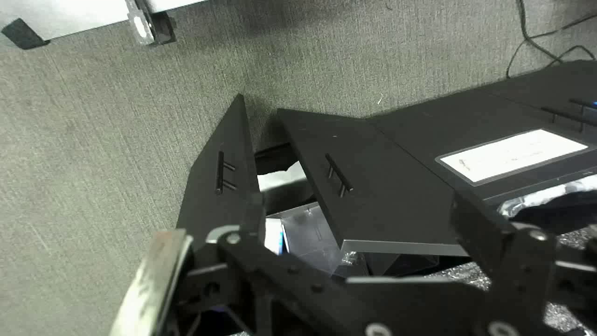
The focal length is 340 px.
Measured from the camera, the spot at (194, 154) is 1.3 m away.
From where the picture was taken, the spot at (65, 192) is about 1.2 m away.
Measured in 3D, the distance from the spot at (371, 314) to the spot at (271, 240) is 0.8 m.
